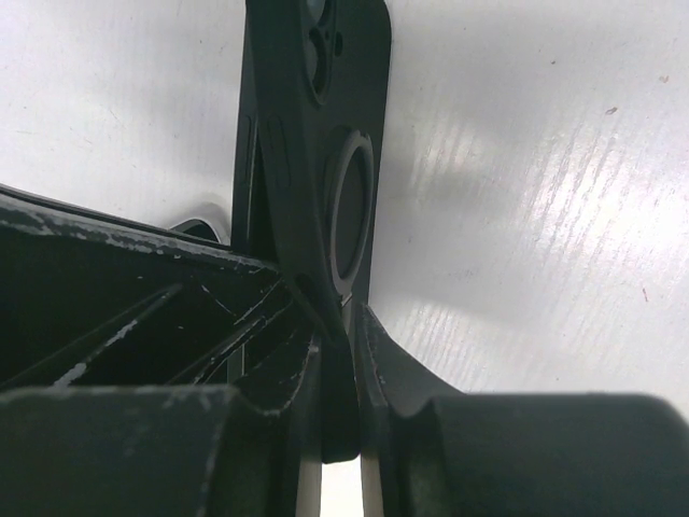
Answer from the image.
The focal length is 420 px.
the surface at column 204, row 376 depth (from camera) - 10.7 cm
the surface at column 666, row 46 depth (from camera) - 13.5 cm
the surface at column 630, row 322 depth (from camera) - 16.0 cm
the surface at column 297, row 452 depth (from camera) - 6.3 cm
